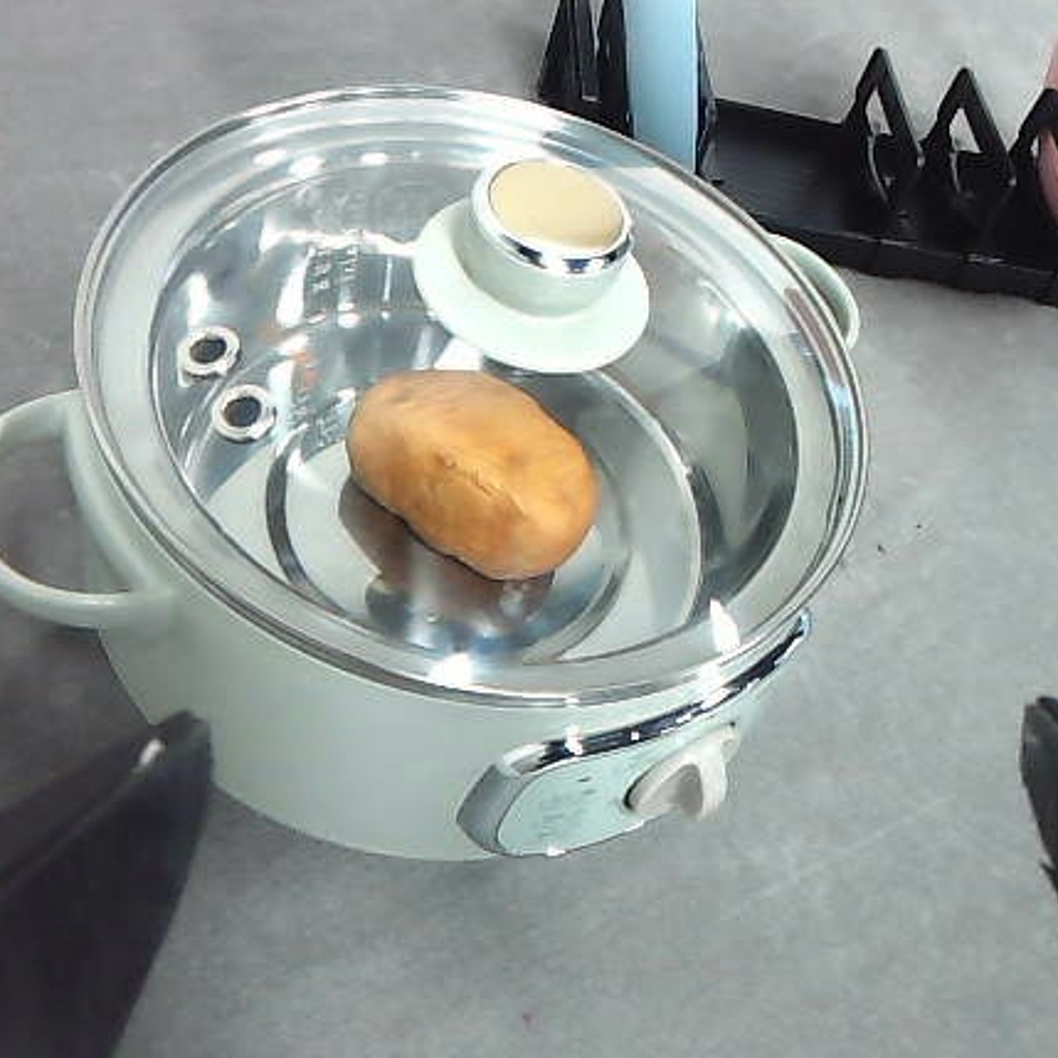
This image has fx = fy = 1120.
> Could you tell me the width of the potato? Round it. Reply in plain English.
0.06 meters
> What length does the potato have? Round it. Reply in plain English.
Around 0.09 meters, longest side.
